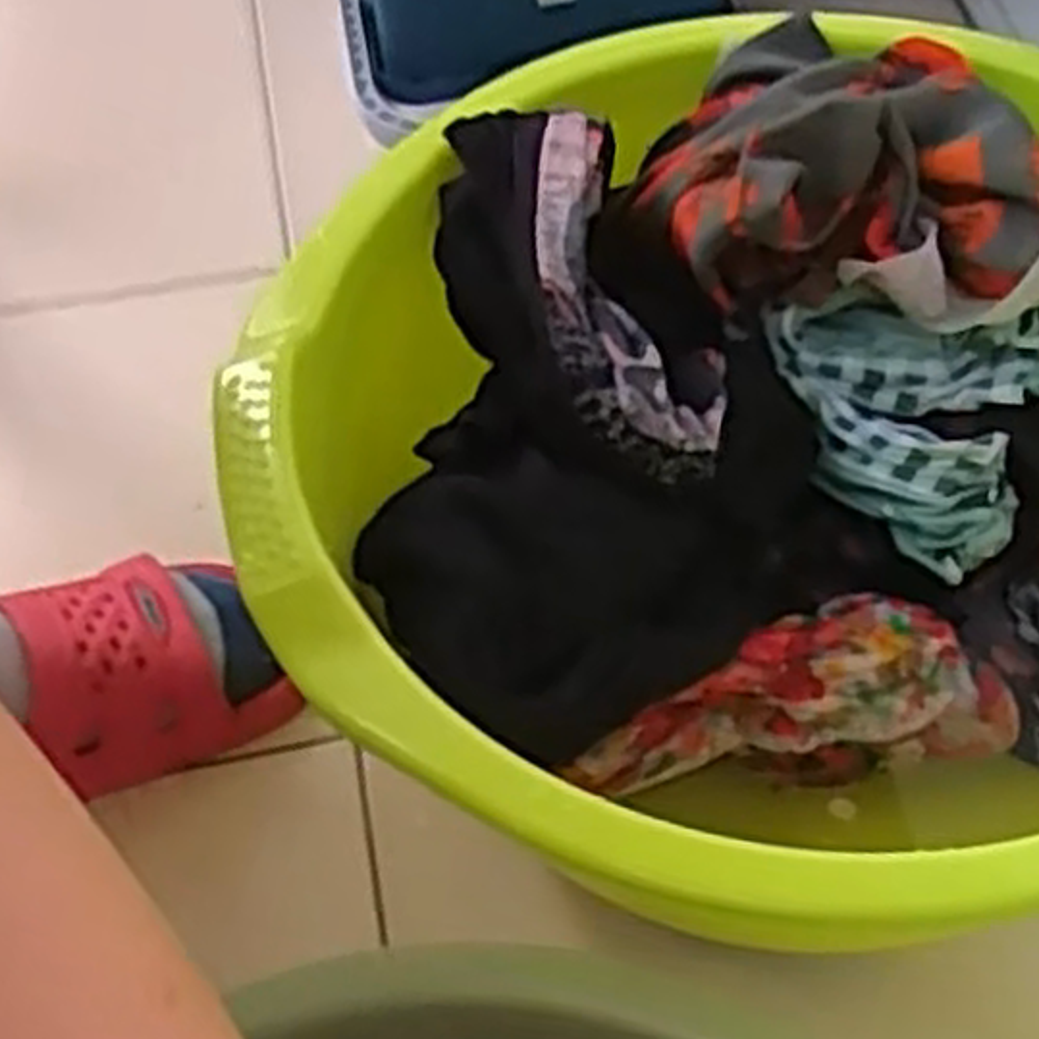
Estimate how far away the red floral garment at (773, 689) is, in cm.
57.9
